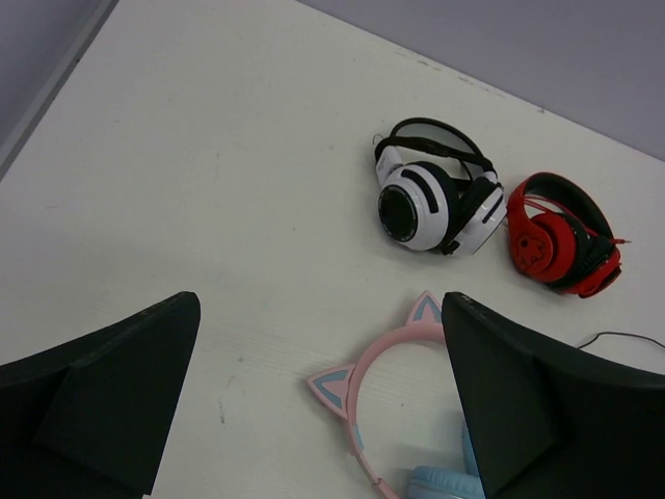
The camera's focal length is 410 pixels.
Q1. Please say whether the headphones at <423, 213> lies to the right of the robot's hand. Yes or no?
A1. Yes.

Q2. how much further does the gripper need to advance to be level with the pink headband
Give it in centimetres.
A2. 7.1 cm.

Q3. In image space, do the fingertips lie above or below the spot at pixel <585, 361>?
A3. Above.

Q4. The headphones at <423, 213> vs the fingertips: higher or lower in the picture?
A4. Higher.

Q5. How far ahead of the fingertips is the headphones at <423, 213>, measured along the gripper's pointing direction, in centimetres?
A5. 21.7 cm.

